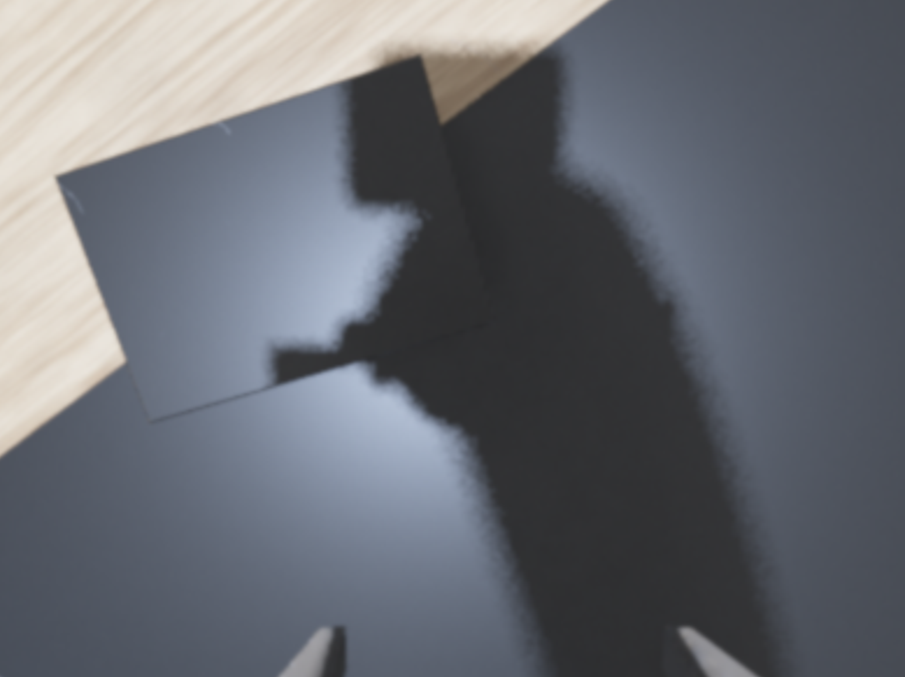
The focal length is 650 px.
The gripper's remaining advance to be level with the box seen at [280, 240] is 9 centimetres.
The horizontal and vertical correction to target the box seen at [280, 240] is 6 centimetres left and 6 centimetres up.
